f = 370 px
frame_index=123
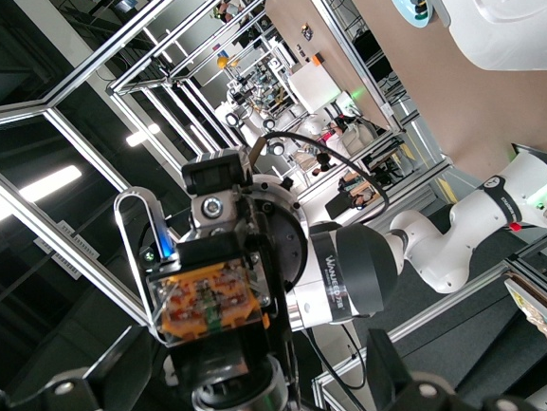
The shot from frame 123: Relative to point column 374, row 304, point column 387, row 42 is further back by 95.4 cm.
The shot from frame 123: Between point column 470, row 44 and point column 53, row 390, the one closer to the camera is point column 53, row 390.
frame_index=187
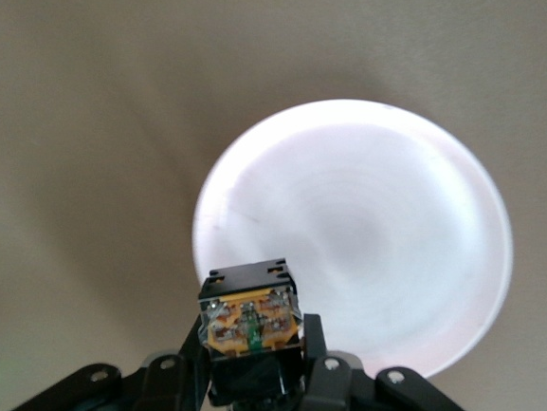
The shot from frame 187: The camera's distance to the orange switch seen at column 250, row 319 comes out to 12.5 cm.
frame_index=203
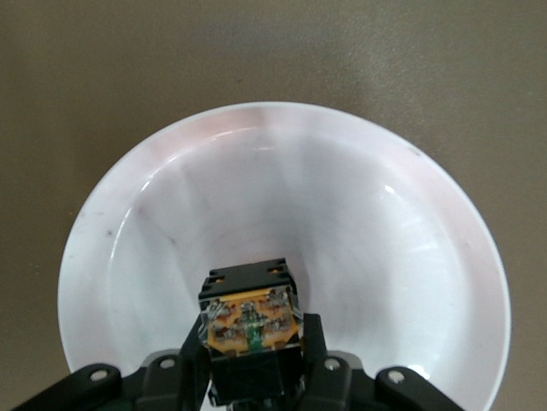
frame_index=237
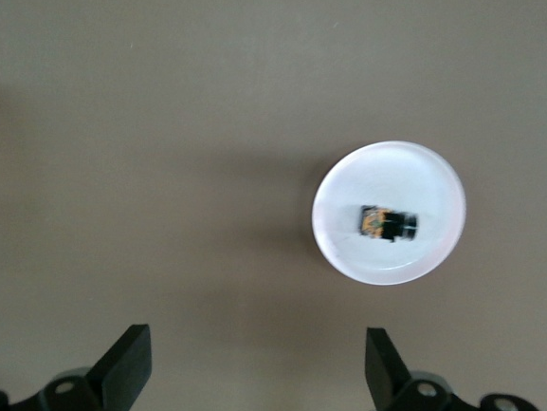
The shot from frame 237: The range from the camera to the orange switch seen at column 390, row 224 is 43.7 cm.
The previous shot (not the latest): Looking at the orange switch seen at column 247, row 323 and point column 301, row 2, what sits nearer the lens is the orange switch seen at column 247, row 323.
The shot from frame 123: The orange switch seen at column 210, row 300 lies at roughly 11.5 cm from the camera.
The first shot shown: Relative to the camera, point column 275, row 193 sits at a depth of 24.6 cm.
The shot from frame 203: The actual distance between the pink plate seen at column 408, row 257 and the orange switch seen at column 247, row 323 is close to 7.3 cm.
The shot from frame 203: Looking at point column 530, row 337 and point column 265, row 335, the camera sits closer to point column 265, row 335.
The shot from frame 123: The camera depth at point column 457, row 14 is 50.3 cm.
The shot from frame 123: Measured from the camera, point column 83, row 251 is 110.2 cm away.
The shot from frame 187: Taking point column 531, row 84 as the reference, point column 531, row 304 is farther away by 3.0 cm.
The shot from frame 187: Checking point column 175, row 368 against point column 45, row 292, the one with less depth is point column 175, row 368.
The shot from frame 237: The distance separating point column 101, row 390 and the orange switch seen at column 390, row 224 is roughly 37.7 cm.
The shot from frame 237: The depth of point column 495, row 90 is 41.8 cm.
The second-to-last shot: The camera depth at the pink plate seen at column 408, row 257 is 15.2 cm.
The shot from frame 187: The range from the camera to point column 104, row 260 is 28.7 cm.
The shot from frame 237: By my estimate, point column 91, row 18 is 43.3 cm from the camera.
